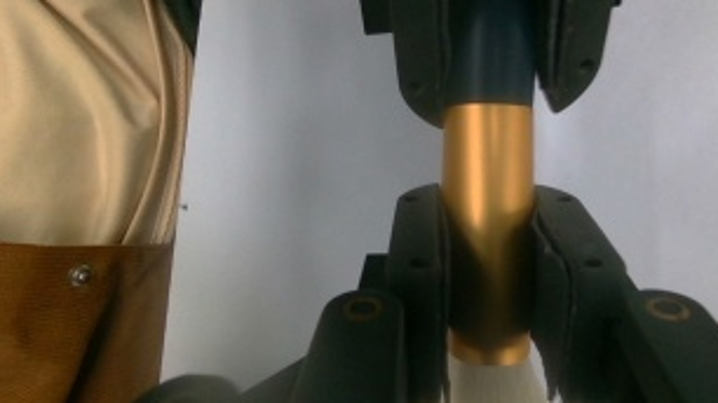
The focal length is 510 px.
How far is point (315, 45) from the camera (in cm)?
16.6
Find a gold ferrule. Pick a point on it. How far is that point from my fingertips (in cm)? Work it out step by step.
Where the fingertips would meet: pixel (478, 235), depth ≈ 11.2 cm
Gold ferrule: pixel (489, 190), depth ≈ 8.0 cm
Ahead = object depth - fingertip depth = 8.0 - 11.2 = -3.2 cm
Right of the fingertips ≈ -0.1 cm
Down from the fingertips ≈ -0.9 cm
Total distance = sqrt(ahead^2 + right^2 + down^2) = sqrt((-3.2)^2 + (-0.1)^2 + (-0.9)^2) = 3.3 cm
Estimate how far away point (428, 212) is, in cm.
8.6
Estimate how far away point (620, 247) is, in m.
0.151
